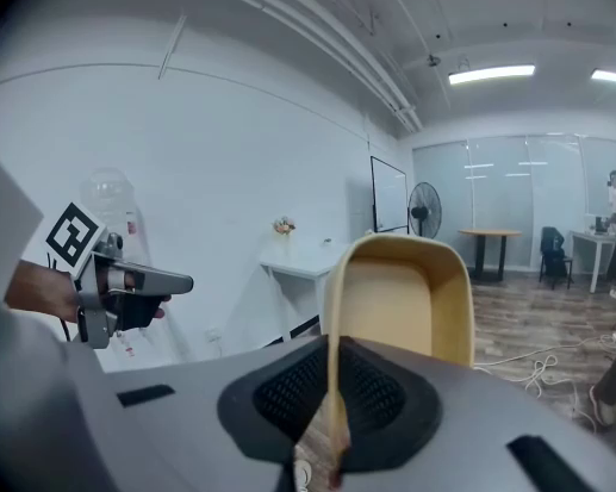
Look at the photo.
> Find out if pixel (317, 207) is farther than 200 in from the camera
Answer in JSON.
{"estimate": false}
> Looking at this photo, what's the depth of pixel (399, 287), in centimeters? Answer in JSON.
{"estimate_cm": 13.2}
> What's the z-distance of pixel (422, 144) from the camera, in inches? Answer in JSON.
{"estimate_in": 114.6}
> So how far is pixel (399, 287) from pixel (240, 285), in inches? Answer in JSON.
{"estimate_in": 50.8}
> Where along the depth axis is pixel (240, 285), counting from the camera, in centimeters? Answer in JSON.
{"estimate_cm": 126.7}
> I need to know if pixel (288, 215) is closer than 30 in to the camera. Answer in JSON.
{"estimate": false}
